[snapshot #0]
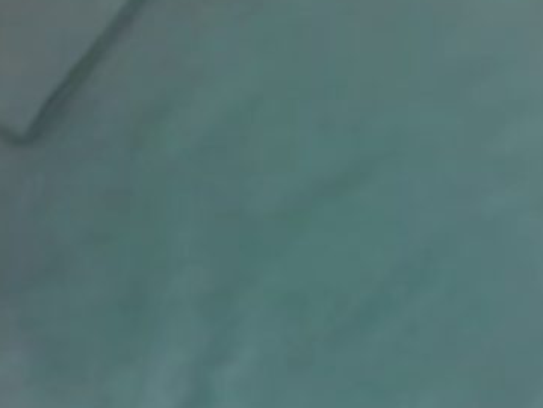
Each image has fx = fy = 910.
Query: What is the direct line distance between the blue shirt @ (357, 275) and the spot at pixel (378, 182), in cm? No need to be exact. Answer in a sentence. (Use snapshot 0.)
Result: Taking depth into account, the blue shirt @ (357, 275) and the spot at pixel (378, 182) are 4 cm apart.
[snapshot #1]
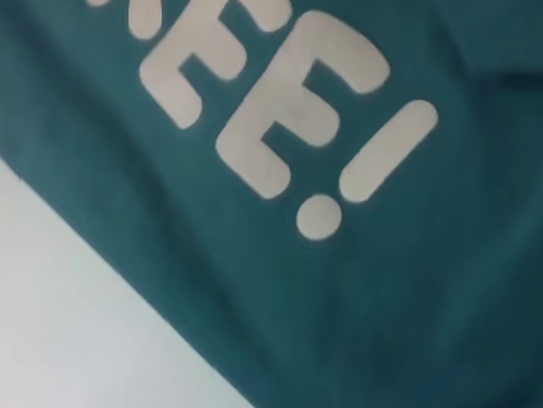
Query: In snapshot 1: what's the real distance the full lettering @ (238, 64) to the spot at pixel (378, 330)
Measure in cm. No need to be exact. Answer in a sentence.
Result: The full lettering @ (238, 64) and the spot at pixel (378, 330) sit about 9 cm from each other.
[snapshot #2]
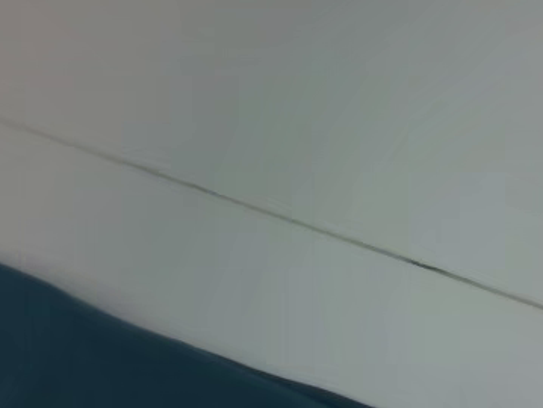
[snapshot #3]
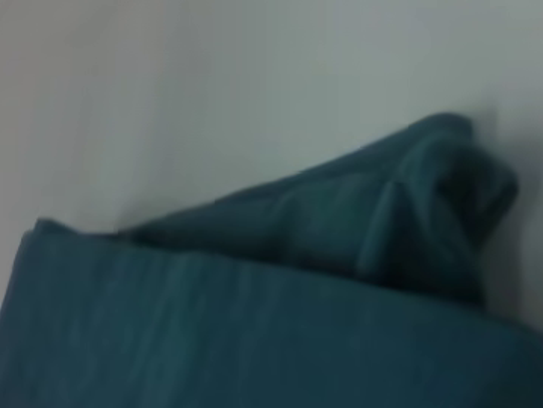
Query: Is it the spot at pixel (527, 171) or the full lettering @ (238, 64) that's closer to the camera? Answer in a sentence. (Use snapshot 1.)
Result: The spot at pixel (527, 171) and the full lettering @ (238, 64) differ in depth, and the closer of them is the spot at pixel (527, 171).
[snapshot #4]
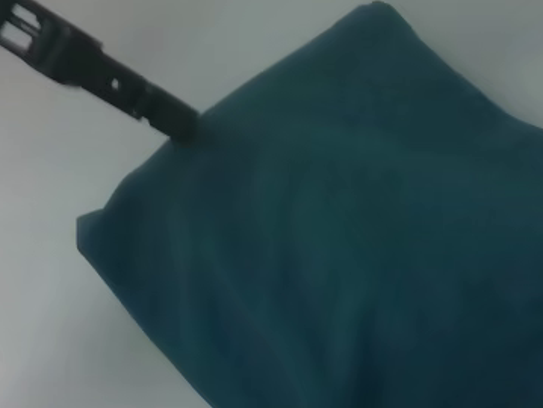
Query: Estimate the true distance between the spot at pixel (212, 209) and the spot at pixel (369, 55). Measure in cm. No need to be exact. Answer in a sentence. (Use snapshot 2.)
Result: A straight line from the spot at pixel (212, 209) to the spot at pixel (369, 55) would be 13 cm long.
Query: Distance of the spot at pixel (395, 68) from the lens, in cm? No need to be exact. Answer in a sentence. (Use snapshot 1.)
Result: The z-distance from the camera to the spot at pixel (395, 68) is 26 cm.
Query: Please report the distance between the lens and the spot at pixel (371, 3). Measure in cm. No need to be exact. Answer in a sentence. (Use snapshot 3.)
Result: Relative to the camera, the spot at pixel (371, 3) sits at a depth of 35 cm.
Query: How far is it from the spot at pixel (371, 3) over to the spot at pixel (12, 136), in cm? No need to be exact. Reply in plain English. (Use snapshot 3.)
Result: Straight-line distance, the spot at pixel (371, 3) to the spot at pixel (12, 136): 26 cm.
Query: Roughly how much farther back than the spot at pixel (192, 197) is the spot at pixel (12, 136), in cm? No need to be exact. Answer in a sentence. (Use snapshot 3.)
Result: Subtracting the depth of the spot at pixel (192, 197) from that of the spot at pixel (12, 136) gives 15 cm.
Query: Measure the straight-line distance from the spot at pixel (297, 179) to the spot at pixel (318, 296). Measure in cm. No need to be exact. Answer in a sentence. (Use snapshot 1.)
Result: From the spot at pixel (297, 179) to the spot at pixel (318, 296) it is 4 cm.
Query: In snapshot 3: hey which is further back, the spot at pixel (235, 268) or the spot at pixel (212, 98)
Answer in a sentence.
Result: Depth comparison of the spot at pixel (235, 268) and the spot at pixel (212, 98): the farther is the spot at pixel (212, 98).
